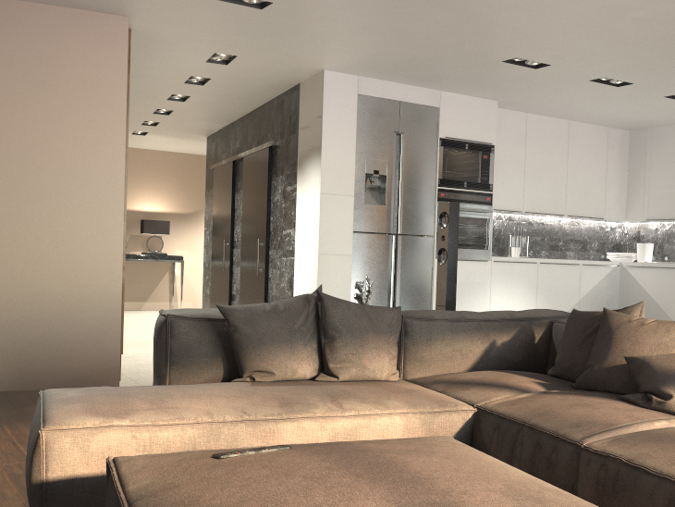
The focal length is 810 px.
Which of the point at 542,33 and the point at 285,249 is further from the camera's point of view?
the point at 285,249

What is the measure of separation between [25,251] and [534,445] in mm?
3893

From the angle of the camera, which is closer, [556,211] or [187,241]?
[556,211]

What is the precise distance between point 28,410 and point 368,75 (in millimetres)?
3869

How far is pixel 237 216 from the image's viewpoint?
9555 millimetres

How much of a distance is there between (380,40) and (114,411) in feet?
12.7

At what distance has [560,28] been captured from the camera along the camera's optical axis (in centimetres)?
532

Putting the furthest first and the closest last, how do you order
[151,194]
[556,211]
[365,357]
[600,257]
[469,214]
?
[151,194] > [600,257] > [556,211] > [469,214] > [365,357]

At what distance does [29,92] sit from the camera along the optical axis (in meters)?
5.45

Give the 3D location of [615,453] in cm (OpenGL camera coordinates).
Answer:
(83, -60, -235)

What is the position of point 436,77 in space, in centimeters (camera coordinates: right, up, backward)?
(85, 150, -694)

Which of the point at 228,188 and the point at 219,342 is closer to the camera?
the point at 219,342

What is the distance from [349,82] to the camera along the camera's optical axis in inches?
276

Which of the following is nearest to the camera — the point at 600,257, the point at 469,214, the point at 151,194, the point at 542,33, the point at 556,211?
the point at 542,33

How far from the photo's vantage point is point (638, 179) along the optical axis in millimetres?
8977

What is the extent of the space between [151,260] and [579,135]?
22.3 ft

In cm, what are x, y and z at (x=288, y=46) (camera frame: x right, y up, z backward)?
(-36, 155, -620)

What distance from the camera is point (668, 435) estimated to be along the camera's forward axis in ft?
7.94

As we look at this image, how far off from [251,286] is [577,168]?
3.73 m

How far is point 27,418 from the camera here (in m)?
4.55

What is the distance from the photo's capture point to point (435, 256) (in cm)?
749

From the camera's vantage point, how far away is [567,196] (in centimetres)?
865

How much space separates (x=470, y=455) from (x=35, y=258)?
4034 mm
